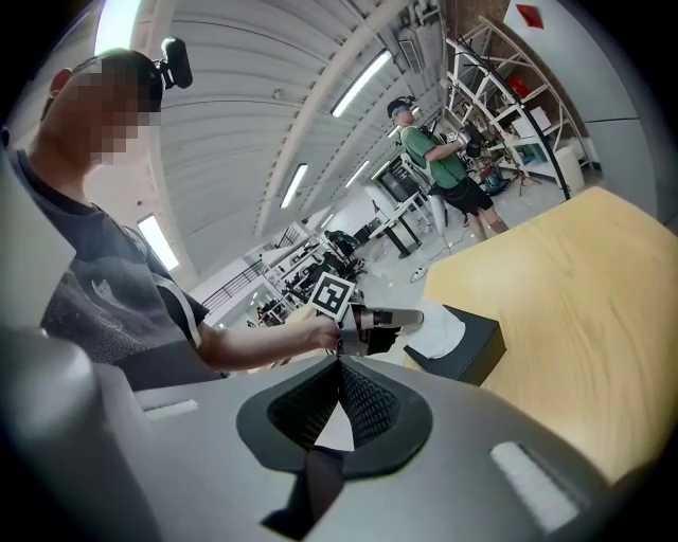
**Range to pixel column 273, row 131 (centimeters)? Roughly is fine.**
From where the picture was taken, pixel column 273, row 131 is about 170 centimeters away.

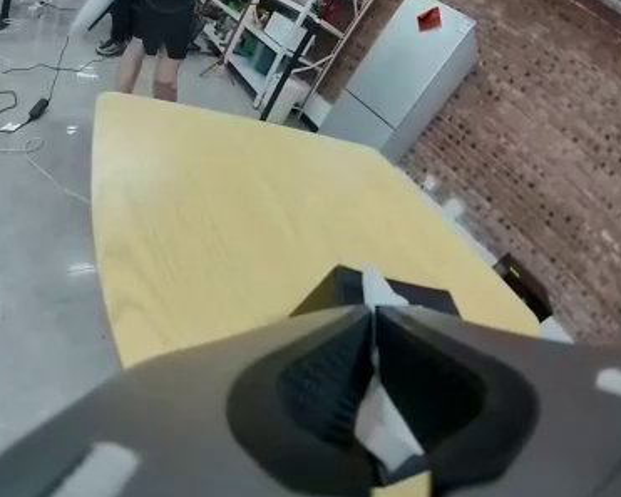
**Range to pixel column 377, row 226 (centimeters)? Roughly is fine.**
From where the picture was taken, pixel column 377, row 226 is about 36 centimeters away.

